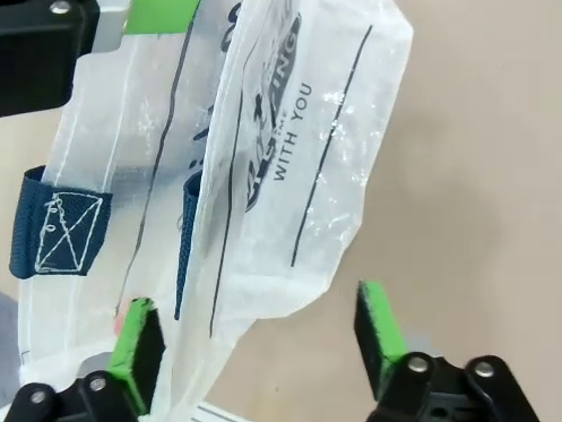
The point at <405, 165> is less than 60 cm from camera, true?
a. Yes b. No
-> a.
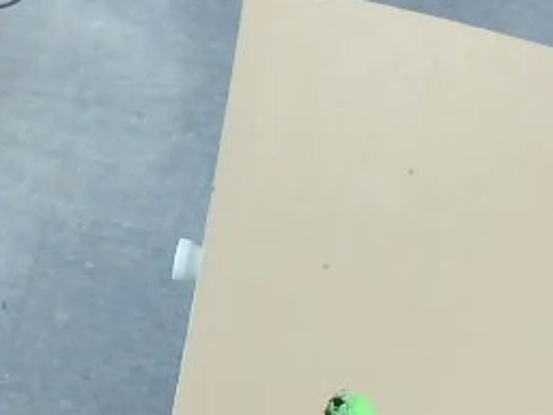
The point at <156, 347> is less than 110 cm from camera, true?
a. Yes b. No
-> b.
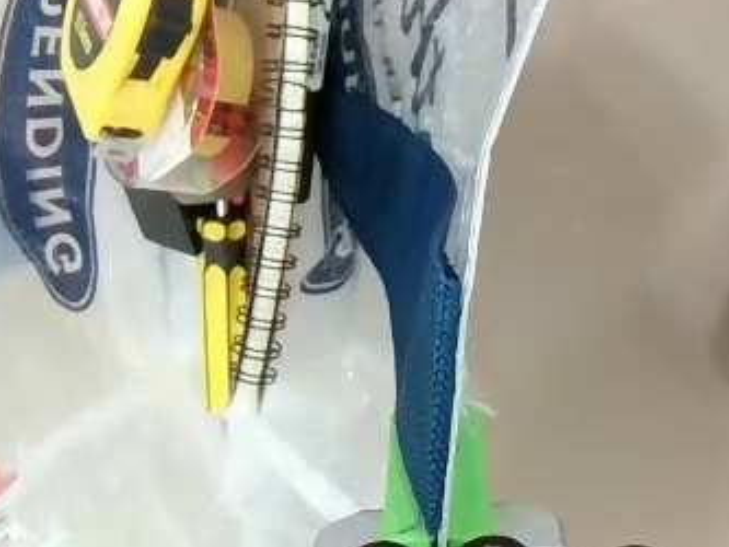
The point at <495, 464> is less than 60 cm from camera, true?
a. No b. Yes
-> b.
